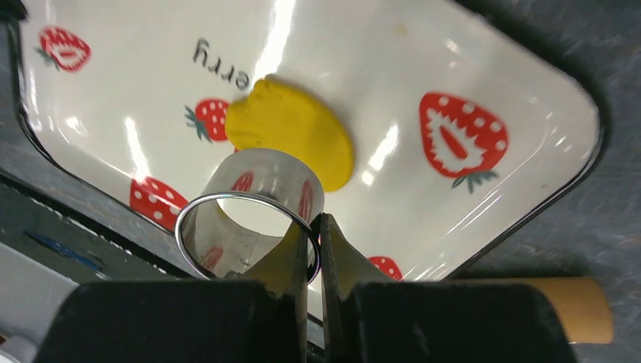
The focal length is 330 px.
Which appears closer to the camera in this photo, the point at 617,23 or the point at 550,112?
the point at 617,23

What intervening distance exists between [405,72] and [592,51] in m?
0.089

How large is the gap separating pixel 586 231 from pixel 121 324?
0.844 ft

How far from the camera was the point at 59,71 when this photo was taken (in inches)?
9.78

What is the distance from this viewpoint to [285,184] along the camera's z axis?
0.424 feet

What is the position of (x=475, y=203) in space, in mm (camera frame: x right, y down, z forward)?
(103, 14, 215)

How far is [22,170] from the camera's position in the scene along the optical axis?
1.085 ft

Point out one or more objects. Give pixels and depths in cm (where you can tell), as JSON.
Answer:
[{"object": "dough", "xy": [295, 128], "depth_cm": 21.3}, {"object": "ring cutter", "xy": [249, 219]}]

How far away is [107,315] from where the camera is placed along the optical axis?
0.106 feet

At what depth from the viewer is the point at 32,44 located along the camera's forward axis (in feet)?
0.796

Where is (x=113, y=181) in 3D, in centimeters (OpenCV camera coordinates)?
(-18.8, -0.2, 29.7)

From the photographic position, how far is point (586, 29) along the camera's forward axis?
155 mm

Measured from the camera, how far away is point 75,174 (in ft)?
1.013

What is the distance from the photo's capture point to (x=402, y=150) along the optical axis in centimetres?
20.8

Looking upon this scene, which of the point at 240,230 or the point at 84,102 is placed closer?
the point at 240,230

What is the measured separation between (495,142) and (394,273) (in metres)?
0.129

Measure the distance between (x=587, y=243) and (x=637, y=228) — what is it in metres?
0.026

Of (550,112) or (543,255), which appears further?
(543,255)
